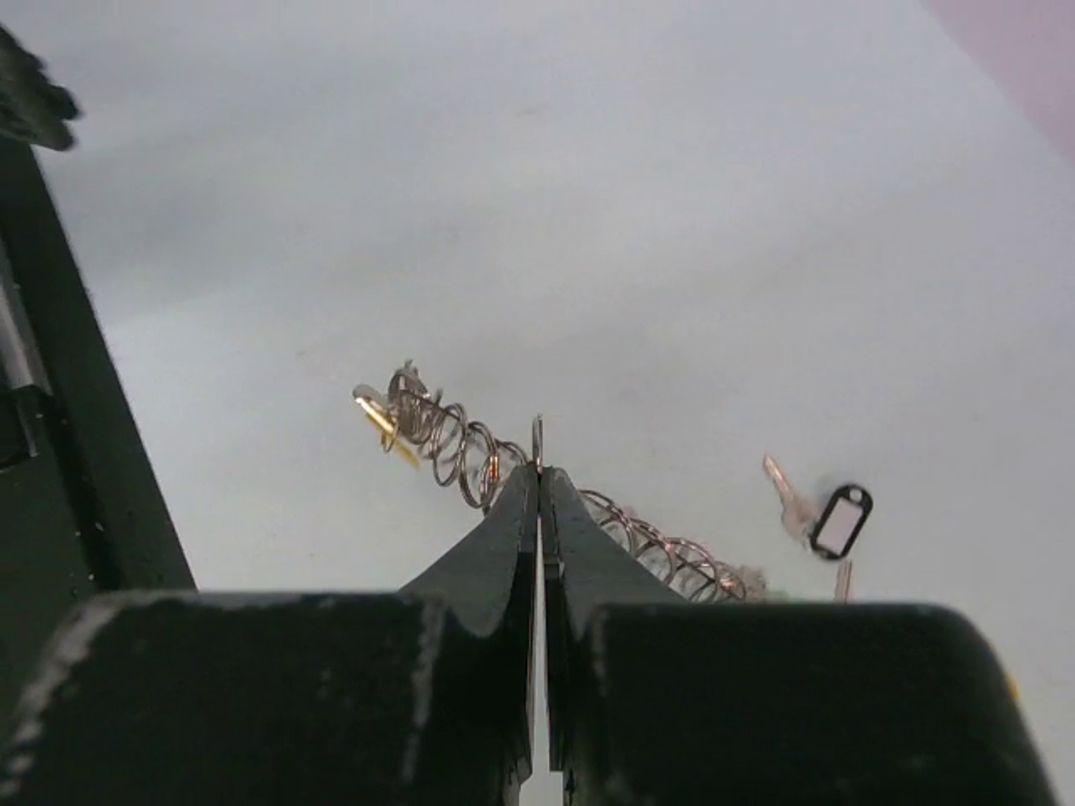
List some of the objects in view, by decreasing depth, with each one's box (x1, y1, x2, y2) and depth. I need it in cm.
1. metal key: [763, 455, 821, 547], 38.9 cm
2. black key tag: [810, 484, 873, 561], 37.0 cm

